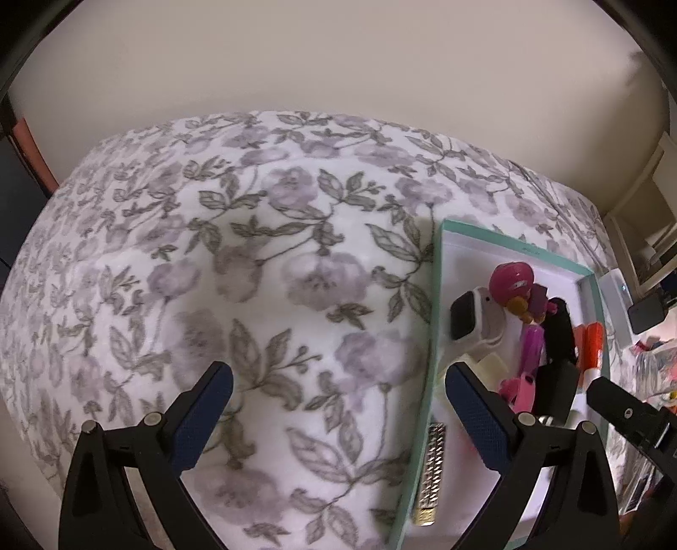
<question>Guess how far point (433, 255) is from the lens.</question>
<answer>Point (433, 255) sits about 235 mm away.</answer>
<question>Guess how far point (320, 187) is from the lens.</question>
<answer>Point (320, 187) sits about 278 mm away.</answer>
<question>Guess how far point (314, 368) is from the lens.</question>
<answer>Point (314, 368) sits about 194 mm away.</answer>
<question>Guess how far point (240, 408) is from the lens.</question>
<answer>Point (240, 408) sits about 178 mm away.</answer>
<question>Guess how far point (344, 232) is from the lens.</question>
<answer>Point (344, 232) sits about 250 mm away.</answer>
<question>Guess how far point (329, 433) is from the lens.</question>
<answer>Point (329, 433) sits about 172 mm away.</answer>
